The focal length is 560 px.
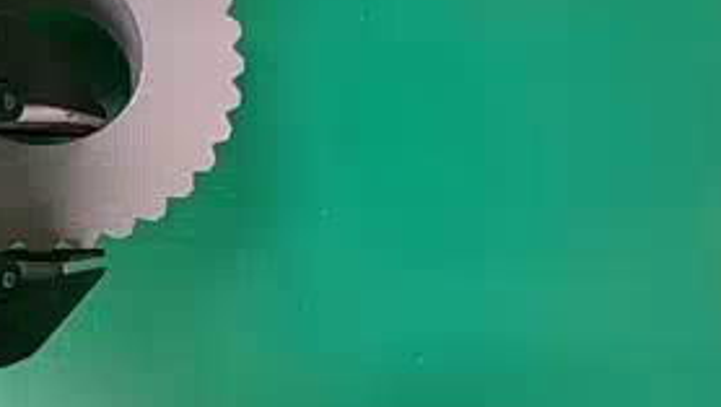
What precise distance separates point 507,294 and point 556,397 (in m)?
0.063

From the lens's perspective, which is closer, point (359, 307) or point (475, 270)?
point (359, 307)

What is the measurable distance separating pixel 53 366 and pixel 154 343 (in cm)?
3.7

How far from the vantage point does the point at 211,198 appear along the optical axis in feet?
0.742

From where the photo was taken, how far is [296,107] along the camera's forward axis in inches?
9.49

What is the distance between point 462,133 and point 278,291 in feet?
0.385

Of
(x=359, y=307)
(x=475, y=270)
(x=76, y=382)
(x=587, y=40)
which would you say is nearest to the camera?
(x=76, y=382)

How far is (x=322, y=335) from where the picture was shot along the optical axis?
24.3 centimetres

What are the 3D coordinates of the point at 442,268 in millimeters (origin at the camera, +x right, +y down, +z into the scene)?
(38, 31, 269)

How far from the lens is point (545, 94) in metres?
0.299

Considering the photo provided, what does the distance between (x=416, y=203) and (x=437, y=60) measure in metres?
0.070

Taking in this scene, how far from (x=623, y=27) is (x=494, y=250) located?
15.7 cm

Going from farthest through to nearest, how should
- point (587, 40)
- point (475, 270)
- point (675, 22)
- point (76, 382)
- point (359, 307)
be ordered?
1. point (675, 22)
2. point (587, 40)
3. point (475, 270)
4. point (359, 307)
5. point (76, 382)

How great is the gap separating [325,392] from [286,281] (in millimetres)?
52

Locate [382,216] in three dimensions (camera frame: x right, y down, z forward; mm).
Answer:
(10, 6, 256)

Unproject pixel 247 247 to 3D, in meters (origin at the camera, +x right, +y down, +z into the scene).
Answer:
(-0.047, 0.018, 0.231)

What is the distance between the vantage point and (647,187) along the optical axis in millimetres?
329

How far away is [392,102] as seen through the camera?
260 millimetres

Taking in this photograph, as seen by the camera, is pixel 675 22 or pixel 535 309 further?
pixel 675 22

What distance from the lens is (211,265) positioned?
0.225 meters

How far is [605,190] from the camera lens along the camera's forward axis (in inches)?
12.39

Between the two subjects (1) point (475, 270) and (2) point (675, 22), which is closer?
(1) point (475, 270)

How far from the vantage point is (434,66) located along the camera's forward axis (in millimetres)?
270
